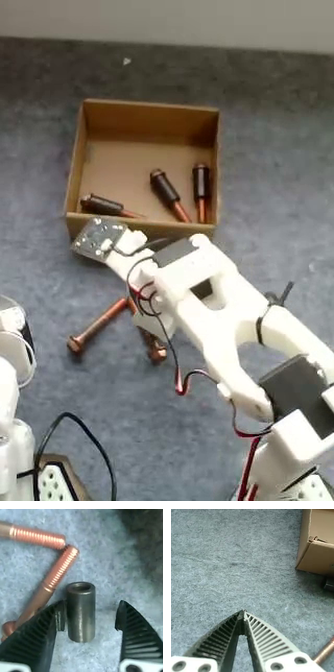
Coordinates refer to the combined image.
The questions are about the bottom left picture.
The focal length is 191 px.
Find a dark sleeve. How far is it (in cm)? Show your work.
Location: (80, 613)
Opposite edges: (80, 582), (80, 642)
Apparent size = 642 - 582 = 60 px
Actual size ≈ 3.6 cm
Distance from the camera = focal length · actual size / apparent size = 191 · 3.6 / 60 = 11.5 cm
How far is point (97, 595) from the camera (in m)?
0.12
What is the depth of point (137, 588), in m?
0.12
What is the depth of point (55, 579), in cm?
11.2
